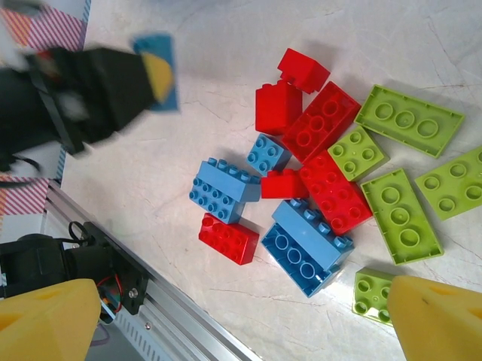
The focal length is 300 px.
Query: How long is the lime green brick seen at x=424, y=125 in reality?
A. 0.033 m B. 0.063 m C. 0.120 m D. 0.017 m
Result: B
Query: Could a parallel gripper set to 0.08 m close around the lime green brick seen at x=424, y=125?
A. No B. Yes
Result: B
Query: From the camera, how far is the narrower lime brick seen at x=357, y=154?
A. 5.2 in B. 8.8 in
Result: B
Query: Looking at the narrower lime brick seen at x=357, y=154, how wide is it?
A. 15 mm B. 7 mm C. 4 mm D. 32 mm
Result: D
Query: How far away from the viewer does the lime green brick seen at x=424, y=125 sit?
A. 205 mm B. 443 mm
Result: A
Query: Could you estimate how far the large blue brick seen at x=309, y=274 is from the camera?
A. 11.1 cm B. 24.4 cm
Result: B
